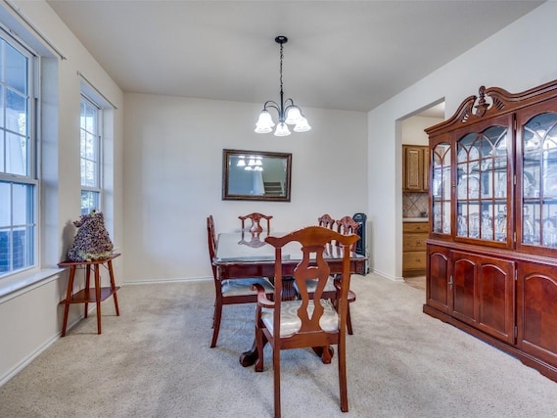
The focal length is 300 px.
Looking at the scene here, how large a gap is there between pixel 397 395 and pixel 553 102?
6.72ft

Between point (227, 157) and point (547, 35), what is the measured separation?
11.9 ft

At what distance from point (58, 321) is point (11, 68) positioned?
1959 millimetres

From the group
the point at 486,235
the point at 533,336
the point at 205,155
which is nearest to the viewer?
the point at 533,336

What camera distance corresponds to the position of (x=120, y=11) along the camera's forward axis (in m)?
2.45

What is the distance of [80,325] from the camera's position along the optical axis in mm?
2775

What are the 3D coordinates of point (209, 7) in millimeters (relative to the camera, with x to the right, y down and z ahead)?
(-532, -1578, 2369)

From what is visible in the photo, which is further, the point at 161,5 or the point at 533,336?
the point at 161,5

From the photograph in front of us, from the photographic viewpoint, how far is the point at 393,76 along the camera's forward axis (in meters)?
3.57

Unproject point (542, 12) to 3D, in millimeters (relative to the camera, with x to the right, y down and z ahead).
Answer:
(2049, -1524, 2228)

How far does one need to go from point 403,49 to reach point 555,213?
6.60 feet

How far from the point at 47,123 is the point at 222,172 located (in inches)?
87.1

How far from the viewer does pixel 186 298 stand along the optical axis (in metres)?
3.58

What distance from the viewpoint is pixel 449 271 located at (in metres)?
2.63

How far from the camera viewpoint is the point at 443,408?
155 centimetres

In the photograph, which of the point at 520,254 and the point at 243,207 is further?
the point at 243,207

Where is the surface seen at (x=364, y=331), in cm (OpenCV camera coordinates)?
(75, 106, 256)

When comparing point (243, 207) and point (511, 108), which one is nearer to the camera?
point (511, 108)

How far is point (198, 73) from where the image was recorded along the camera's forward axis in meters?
3.58

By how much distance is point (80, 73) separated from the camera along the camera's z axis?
295 centimetres

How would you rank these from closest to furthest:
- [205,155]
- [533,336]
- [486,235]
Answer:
[533,336] → [486,235] → [205,155]

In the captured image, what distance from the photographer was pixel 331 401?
5.37 feet

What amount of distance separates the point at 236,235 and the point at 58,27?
255 cm
